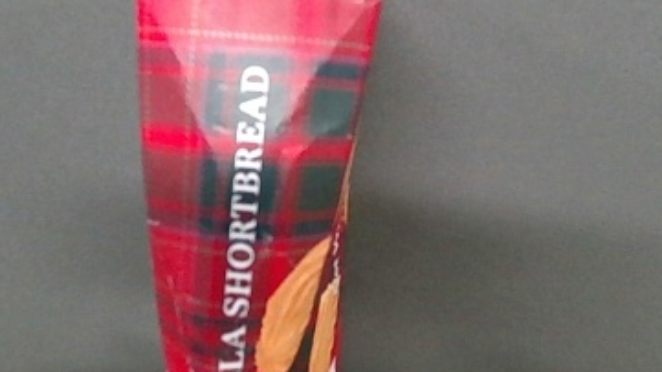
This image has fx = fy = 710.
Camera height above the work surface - 22.0 cm
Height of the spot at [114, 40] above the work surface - 0.0 cm
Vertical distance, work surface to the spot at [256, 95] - 10.8 cm
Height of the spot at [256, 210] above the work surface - 10.9 cm
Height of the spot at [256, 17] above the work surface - 10.6 cm
